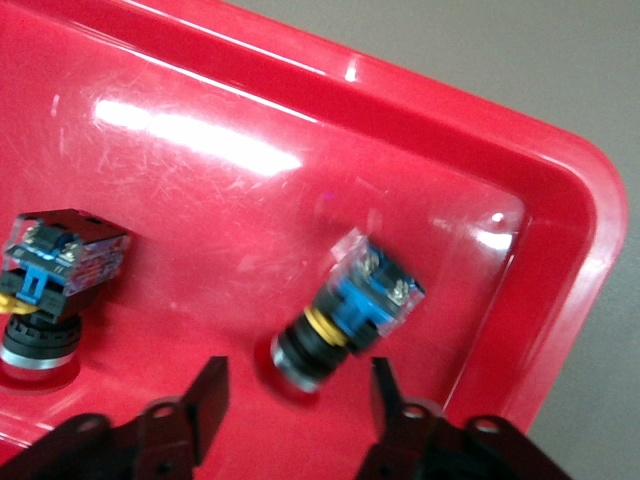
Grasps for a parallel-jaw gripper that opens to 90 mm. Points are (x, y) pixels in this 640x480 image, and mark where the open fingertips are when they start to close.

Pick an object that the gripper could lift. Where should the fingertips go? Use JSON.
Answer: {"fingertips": [[279, 294], [374, 358]]}

